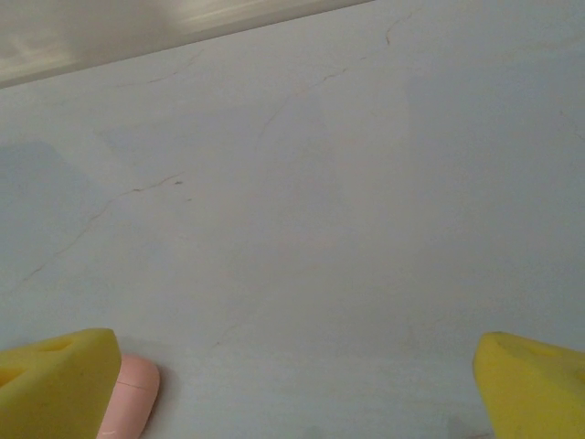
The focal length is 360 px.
Query: how far left-right is the pink charging case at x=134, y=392 relative to the hand
[a] 0.080 metres to the right
[b] 0.080 metres to the left
Result: [b]
Query: From the camera's perspective on the wrist, up or down to point at the pink charging case?
[a] up
[b] down
Result: [b]
Query: How far does the hand need to go straight ahead to be even with the pink charging case?
[a] 0.032 metres
[b] 0.129 metres
[c] 0.051 metres
[d] 0.081 metres
Result: [c]
